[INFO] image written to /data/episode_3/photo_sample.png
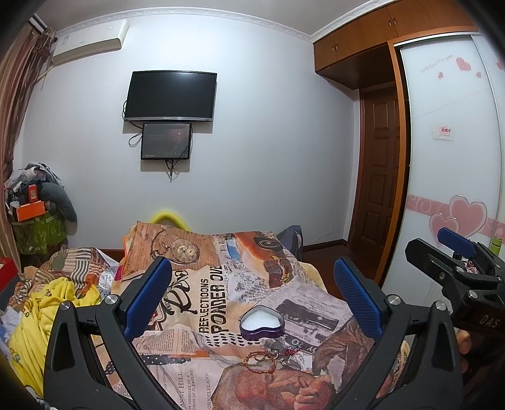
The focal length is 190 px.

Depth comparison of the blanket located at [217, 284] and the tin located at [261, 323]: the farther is the blanket.
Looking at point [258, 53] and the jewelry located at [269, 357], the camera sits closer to the jewelry located at [269, 357].
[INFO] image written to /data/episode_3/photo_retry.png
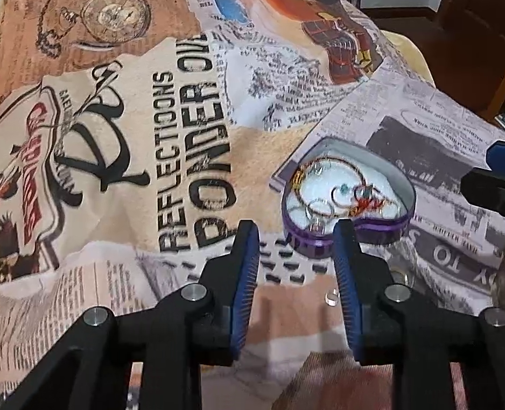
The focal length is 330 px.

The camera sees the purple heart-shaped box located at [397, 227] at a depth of 0.7 ft.
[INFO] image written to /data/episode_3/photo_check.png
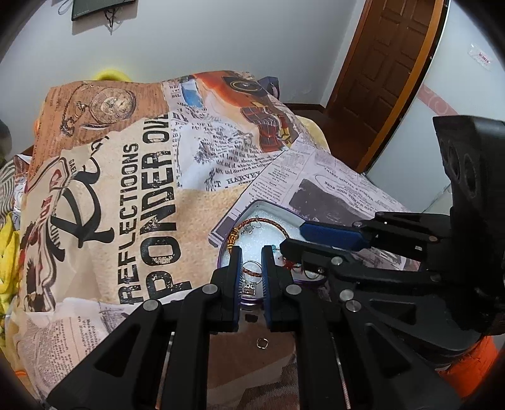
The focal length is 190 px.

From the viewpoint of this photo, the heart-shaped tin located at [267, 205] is 0.6 ft away.
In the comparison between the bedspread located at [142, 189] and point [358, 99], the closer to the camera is the bedspread located at [142, 189].
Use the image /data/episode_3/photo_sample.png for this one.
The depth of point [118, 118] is 3.9 ft.
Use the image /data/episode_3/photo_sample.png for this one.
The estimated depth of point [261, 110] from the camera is 5.3 ft.
